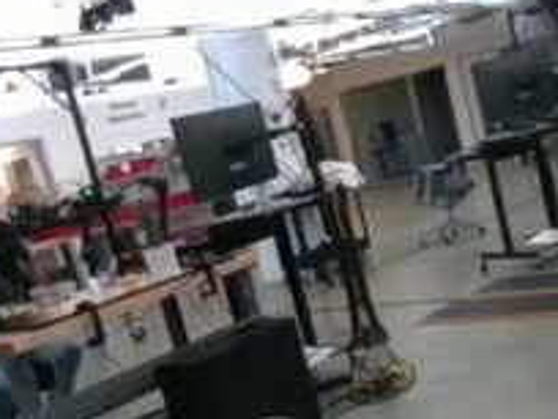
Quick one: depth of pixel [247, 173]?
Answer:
4.61 m
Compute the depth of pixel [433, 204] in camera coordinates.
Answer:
6.42 m
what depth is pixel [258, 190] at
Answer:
4.69 m
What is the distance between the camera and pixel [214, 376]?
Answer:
3.43 m
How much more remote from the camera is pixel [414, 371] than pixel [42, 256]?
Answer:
0.74 m
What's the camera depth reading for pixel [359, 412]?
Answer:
4.01 m
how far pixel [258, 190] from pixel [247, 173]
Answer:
0.13 m
